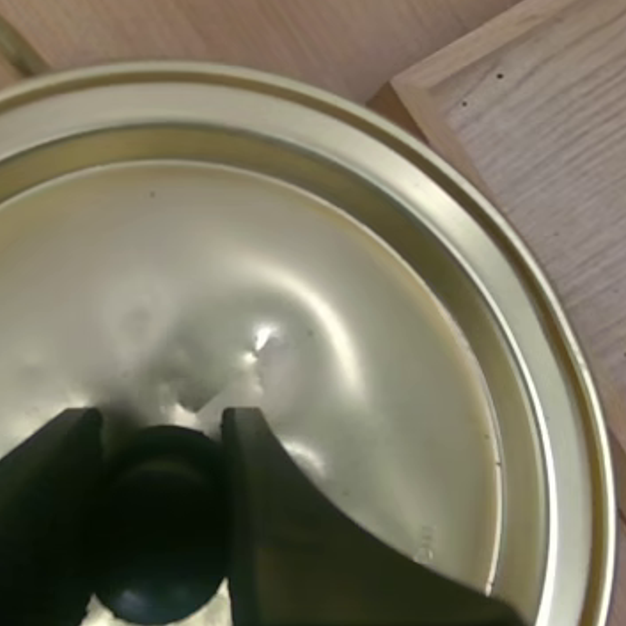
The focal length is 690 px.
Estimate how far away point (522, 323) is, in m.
0.14
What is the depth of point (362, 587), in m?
0.06
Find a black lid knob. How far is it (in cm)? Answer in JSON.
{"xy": [158, 522], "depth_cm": 11.1}
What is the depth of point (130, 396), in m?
0.14
